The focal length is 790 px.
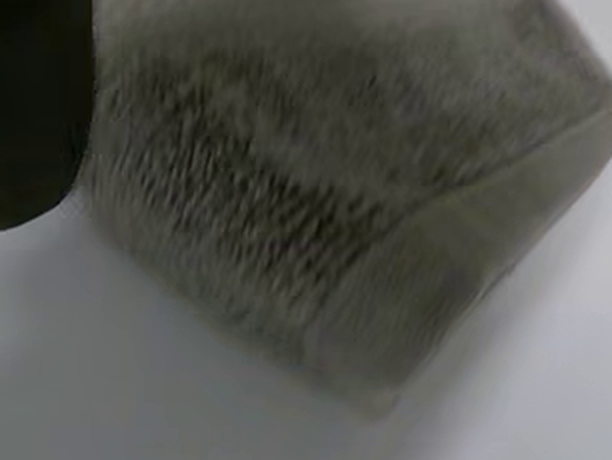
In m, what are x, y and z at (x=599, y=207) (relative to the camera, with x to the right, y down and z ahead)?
(0.134, -0.010, 0.352)

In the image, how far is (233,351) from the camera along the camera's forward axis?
0.800 feet

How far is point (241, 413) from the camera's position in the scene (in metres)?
0.24

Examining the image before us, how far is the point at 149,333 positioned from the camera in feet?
0.78

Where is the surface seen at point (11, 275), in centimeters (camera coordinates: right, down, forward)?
(-8.3, 1.2, 23.1)

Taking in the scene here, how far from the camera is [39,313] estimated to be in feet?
0.75

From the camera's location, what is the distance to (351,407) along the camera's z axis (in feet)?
0.82

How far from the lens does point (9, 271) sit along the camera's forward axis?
0.23 m

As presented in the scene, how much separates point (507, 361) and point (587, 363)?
37 mm

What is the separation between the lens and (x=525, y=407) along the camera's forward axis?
27.9 centimetres

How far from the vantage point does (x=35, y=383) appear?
220 millimetres

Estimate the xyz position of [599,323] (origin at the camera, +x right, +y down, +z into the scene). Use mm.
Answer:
(118, 38, 315)

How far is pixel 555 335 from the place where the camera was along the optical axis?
303 mm
